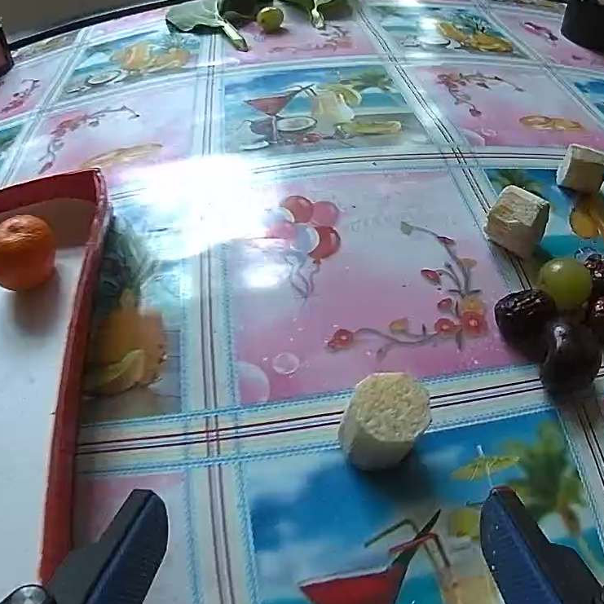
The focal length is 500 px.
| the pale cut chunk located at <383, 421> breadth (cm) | 2.5 |
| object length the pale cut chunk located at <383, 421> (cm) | 3.6 |
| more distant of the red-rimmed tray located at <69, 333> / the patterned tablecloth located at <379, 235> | patterned tablecloth |
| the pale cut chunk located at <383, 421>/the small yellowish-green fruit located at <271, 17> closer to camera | pale cut chunk |
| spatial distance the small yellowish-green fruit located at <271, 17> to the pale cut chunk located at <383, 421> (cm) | 40.4 |
